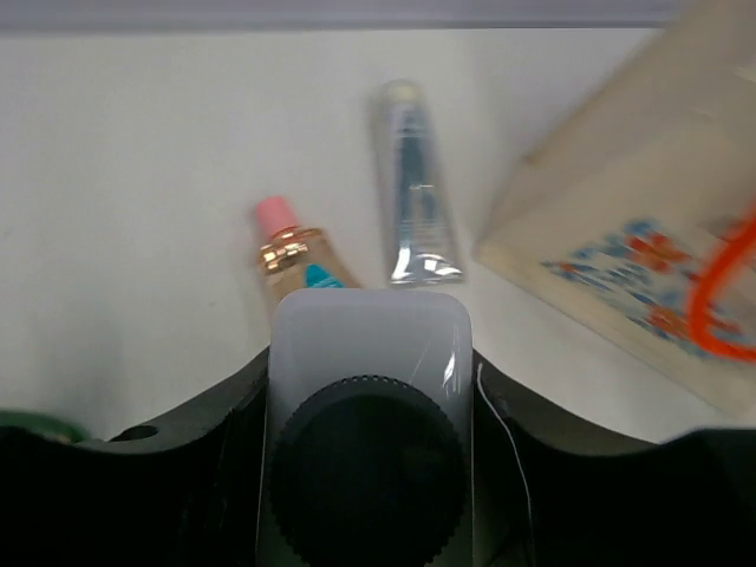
Question: distance from the orange handle at 736,253 to the pink cap at 274,215? (in cm) Number only.
Answer: 33.4

Question: open gripper how much for the pink cap? (in cm) Number only.
Answer: 3.0

